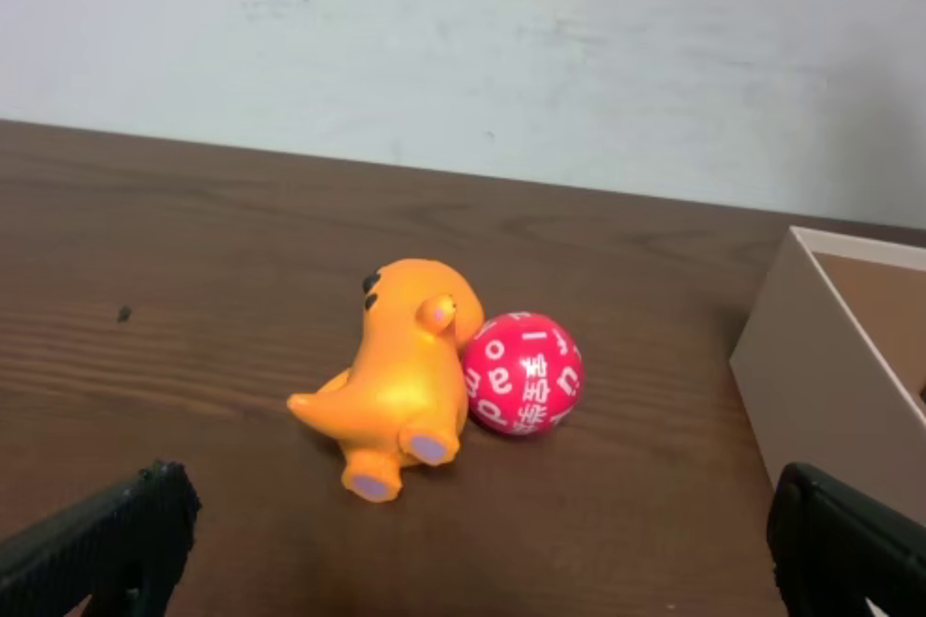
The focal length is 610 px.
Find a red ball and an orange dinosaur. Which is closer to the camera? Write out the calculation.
Red ball: at (520, 370), depth ≈ 29.1 cm
Orange dinosaur: at (392, 385), depth ≈ 25.8 cm
Compare the depths: 25.8 < 29.1
Closer: orange dinosaur
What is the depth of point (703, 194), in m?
0.62
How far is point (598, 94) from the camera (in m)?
0.57
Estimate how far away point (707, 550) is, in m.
0.28
